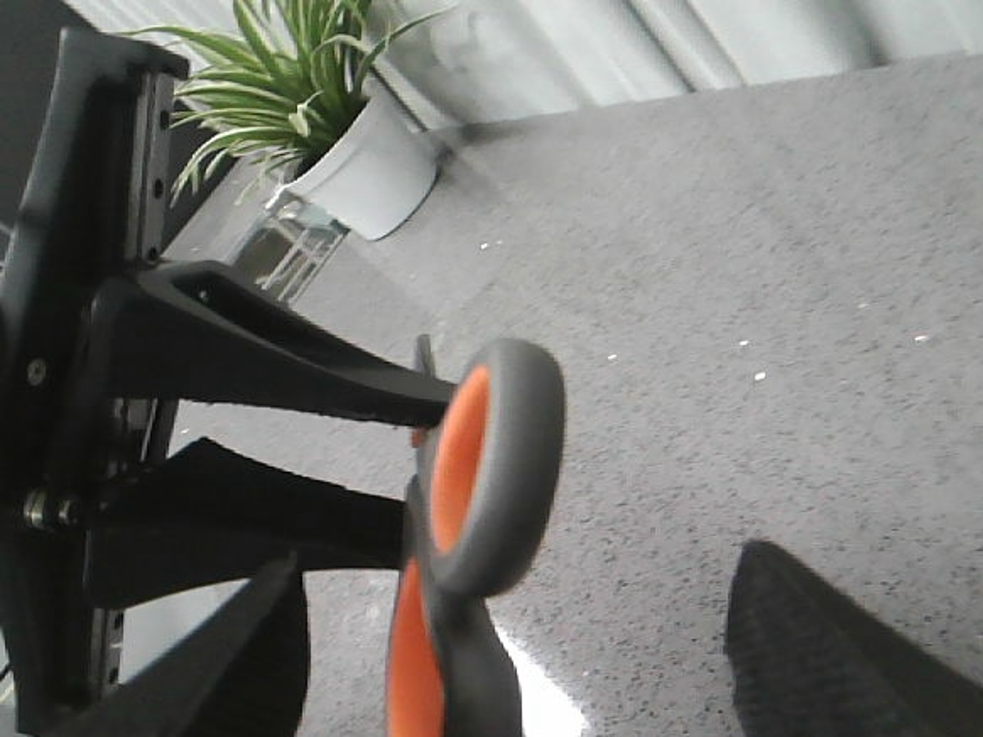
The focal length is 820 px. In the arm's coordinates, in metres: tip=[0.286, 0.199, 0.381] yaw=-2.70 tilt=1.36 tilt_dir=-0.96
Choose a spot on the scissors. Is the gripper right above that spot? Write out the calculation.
Scissors: at (482, 489)
Spot straight below the gripper: (524, 613)
Offset right in the picture ≈ 0.006 m (measured in the arm's xy plane; from this camera angle, the point appears left of the landing spot)
Offset up in the picture ≈ 0.008 m
Picture right, in the arm's axes = (cos(yaw), sin(yaw)) = (cos(-2.70), sin(-2.70)) = (-0.904, -0.427)
Picture up, in the arm's axes = (-sin(yaw), cos(yaw)) = (0.427, -0.904)
Move = offset right * picture right + offset up * picture up = 0.006 * (-0.904, -0.427) + 0.008 * (0.427, -0.904) = (-0.002, -0.010) m
Goal = tip + move = (0.286, 0.199) + (-0.002, -0.010) = (0.284, 0.189) m
Distance to move = sqrt((-0.002)^2 + (-0.010)^2) = 0.010 m
Lined up (within 0.02 m)? 0.010 < 0.02, so yes
